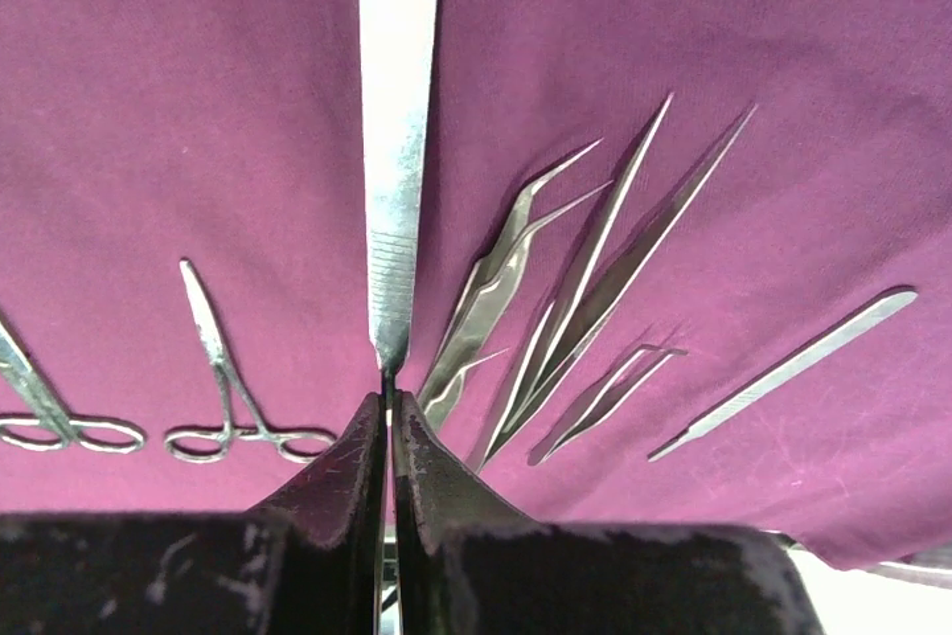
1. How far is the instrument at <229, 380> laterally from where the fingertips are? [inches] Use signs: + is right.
-2.0
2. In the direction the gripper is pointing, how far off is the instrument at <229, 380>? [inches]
0.8
